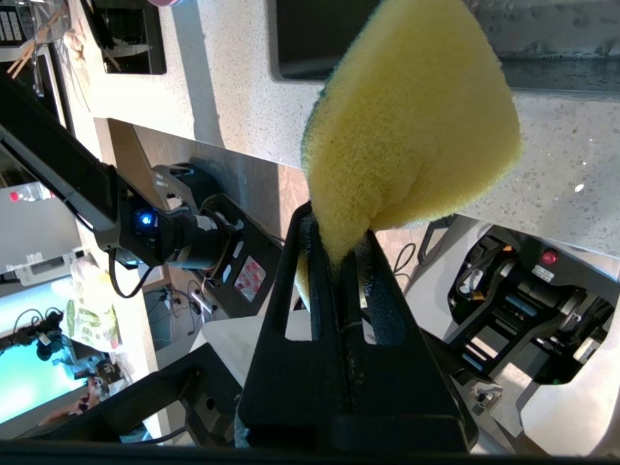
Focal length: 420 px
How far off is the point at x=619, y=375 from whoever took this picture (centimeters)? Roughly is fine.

88 cm

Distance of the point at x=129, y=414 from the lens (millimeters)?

300 mm

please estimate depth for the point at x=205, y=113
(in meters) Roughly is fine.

0.63 m

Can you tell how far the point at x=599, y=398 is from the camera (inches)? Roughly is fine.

36 in

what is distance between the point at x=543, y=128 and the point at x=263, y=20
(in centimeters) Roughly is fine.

33 cm

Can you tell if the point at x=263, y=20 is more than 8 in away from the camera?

yes

